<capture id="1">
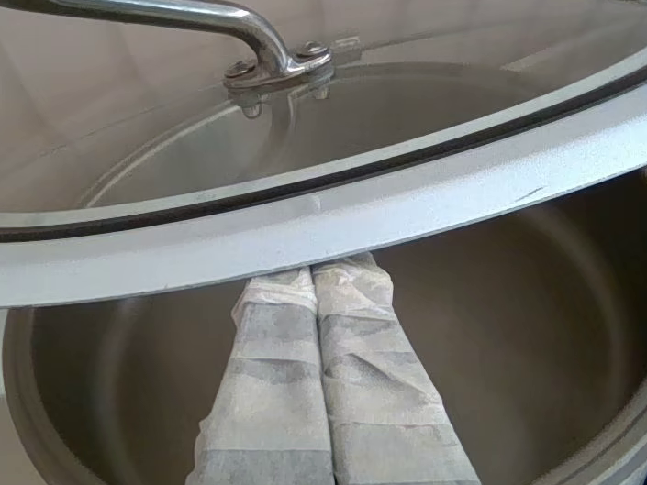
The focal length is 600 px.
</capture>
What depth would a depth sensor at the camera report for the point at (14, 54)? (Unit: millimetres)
404

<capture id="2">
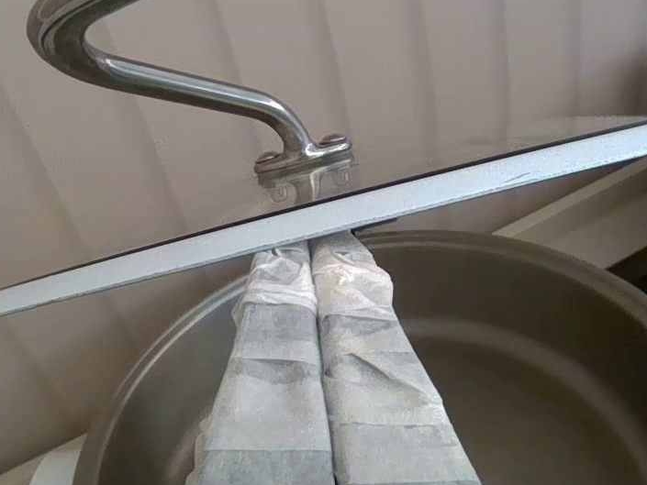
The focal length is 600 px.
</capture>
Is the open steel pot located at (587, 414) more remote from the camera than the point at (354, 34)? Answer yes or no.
No.

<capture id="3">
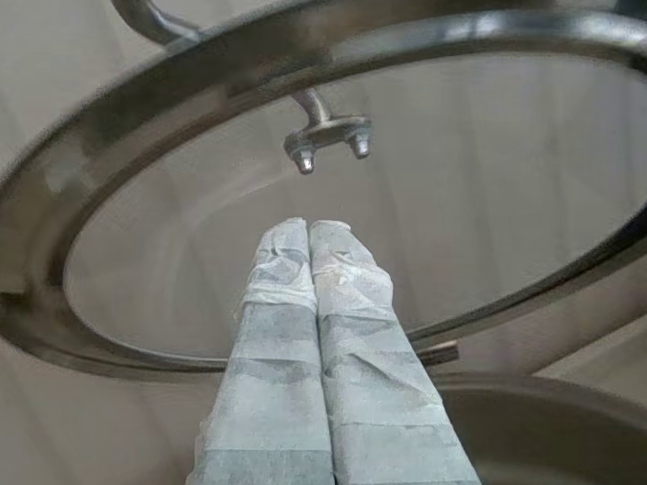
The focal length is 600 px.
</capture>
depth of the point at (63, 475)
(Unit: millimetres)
437

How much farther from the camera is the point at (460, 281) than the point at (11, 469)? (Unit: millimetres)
101

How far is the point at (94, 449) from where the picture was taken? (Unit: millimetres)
443

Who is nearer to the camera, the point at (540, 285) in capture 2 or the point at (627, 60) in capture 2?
point at (540, 285) in capture 2

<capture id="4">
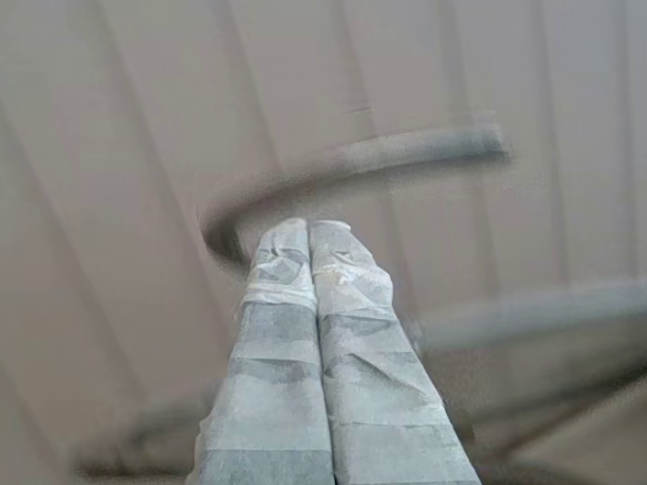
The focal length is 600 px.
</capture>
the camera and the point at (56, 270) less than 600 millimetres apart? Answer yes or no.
Yes.

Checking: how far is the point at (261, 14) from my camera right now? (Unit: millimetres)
386

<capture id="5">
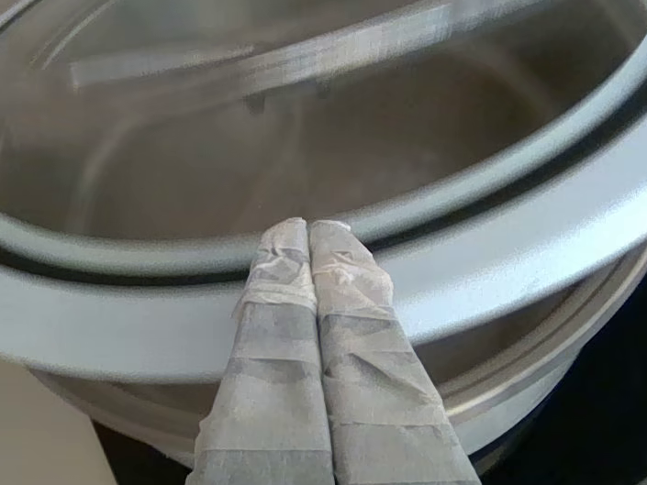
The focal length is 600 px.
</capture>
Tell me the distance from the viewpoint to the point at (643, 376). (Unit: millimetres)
329

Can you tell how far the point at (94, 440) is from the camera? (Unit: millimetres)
326

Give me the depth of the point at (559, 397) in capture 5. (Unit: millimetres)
326

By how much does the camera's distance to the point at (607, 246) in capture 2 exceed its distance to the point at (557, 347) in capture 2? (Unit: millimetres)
158

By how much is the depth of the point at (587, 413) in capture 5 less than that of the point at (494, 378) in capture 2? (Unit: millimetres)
95

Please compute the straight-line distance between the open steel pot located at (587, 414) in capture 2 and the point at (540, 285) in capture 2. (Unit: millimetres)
80

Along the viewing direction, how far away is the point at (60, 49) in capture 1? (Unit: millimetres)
416

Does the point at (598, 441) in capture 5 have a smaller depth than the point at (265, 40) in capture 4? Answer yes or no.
Yes.

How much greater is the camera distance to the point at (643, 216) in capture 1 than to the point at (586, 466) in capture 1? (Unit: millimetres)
96

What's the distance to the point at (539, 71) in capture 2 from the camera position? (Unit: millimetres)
542

